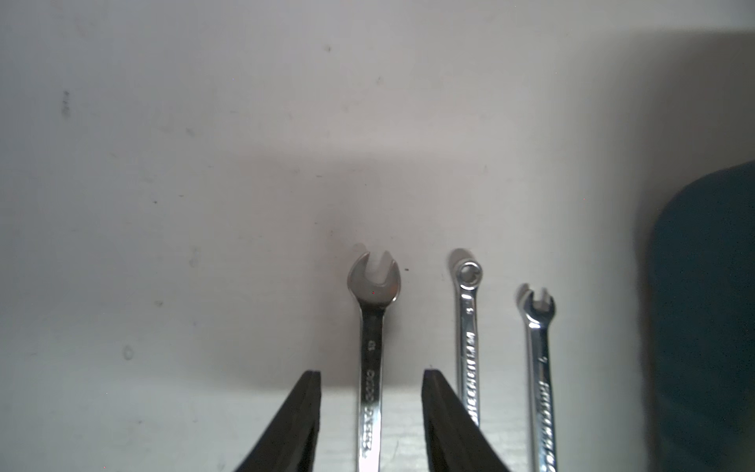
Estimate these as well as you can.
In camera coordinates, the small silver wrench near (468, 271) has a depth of 0.121 metres.
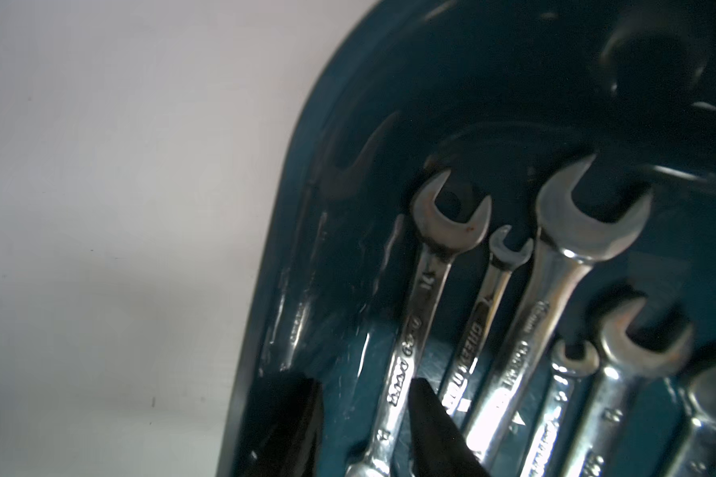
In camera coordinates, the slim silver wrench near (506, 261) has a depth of 0.102 metres.
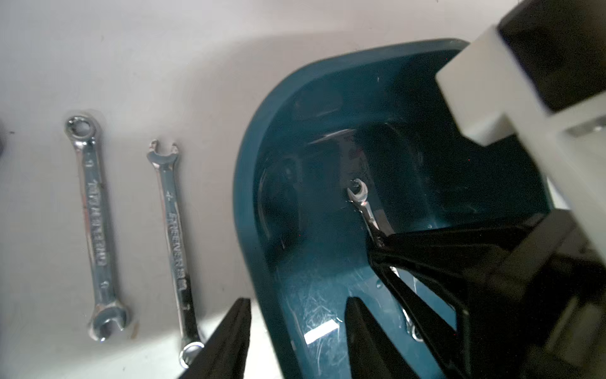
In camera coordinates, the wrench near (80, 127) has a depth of 0.102 metres.
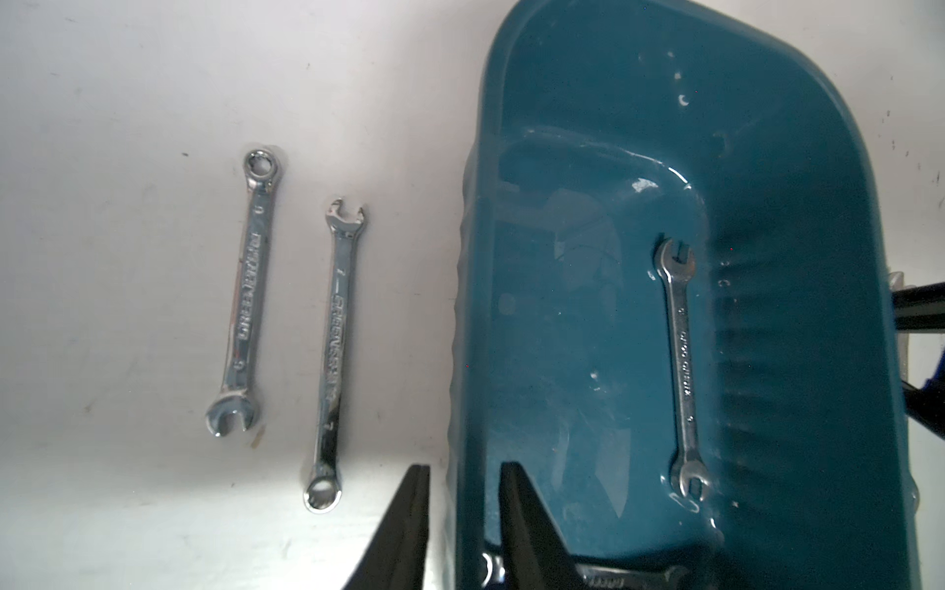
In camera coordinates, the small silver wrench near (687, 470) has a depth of 0.154 metres.
